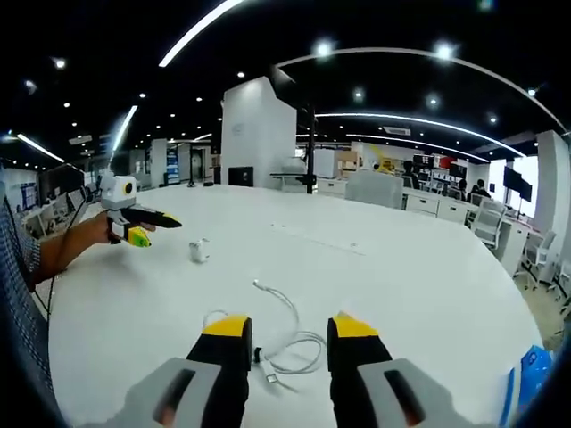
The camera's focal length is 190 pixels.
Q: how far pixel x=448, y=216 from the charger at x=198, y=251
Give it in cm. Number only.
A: 240.2
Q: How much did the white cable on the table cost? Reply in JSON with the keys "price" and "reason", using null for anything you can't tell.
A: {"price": null, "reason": "The photo can't show what the cable cost."}
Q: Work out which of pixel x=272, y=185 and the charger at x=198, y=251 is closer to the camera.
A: charger at x=198, y=251
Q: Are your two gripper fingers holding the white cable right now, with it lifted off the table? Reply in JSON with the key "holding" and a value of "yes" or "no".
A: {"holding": "no"}
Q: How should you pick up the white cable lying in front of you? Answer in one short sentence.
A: Grip it gently by the firm plug at its end and lift slowly so the loops don't tangle.
